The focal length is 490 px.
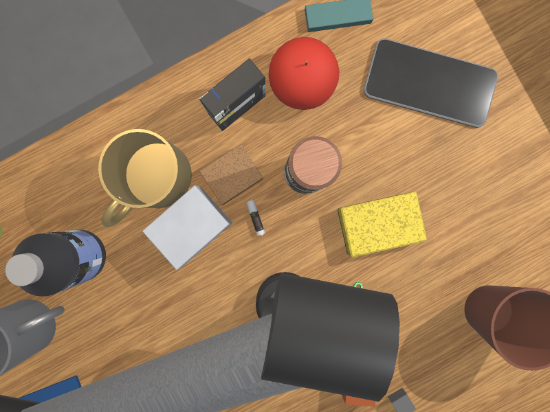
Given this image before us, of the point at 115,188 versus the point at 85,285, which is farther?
the point at 85,285

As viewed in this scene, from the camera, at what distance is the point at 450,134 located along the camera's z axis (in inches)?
24.32

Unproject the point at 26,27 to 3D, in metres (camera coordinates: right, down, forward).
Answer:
(-0.739, -0.532, 1.466)

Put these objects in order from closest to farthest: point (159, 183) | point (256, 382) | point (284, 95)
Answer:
point (256, 382) < point (284, 95) < point (159, 183)

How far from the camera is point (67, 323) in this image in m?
0.61

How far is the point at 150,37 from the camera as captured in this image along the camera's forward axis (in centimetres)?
147.1

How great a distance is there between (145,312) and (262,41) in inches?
14.48

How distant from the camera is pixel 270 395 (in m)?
0.26

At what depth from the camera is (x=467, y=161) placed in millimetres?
618

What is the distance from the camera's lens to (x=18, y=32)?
4.808 ft

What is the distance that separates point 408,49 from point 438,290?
0.989ft

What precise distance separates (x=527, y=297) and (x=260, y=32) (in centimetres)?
44.9

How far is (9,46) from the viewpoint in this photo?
1465mm

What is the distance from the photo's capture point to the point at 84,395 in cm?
32.7

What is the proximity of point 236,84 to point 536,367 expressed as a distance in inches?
17.03

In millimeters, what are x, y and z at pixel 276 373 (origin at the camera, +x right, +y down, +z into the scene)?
(1, 79, 232)

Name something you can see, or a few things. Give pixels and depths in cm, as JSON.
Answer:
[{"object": "box", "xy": [187, 226], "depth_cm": 55.4}, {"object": "block", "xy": [338, 14], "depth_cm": 60.2}, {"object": "mug", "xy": [20, 332], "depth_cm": 51.8}, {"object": "sponge", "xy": [381, 224], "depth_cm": 58.5}]

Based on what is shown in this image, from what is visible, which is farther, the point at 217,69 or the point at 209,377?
the point at 217,69
